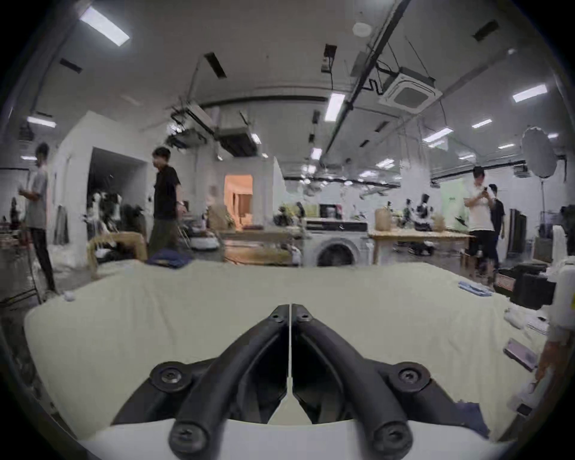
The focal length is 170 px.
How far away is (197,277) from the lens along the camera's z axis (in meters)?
0.744

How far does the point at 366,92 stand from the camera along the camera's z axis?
409.7cm

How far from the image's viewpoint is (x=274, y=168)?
627.6cm

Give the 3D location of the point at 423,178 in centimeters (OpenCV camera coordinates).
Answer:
(519.2, -199.4, 502.2)

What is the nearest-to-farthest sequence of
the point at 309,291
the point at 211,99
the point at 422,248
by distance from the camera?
the point at 309,291, the point at 422,248, the point at 211,99

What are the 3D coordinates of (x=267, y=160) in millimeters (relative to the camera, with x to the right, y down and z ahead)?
(-770, -2668, 6144)

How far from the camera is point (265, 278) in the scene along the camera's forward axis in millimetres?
832

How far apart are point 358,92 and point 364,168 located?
5.651 m

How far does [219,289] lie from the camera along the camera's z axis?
0.650m

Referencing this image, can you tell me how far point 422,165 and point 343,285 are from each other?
7.115 metres

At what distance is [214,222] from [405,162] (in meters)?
7.041

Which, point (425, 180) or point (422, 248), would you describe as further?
point (425, 180)

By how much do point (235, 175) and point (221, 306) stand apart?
6.384 m

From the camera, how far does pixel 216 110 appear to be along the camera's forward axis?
15.834 ft

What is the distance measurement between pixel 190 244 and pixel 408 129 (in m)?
8.510

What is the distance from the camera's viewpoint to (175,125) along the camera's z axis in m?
4.150

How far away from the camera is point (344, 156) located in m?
7.776

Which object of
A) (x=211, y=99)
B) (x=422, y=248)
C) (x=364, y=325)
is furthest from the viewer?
(x=211, y=99)

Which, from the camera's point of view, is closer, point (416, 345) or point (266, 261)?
point (416, 345)

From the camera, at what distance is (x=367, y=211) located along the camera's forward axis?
7.486 meters

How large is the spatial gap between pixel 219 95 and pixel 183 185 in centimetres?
320.3

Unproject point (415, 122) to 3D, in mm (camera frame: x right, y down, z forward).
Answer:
(5273, -4460, 4773)

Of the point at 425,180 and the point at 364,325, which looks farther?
the point at 425,180
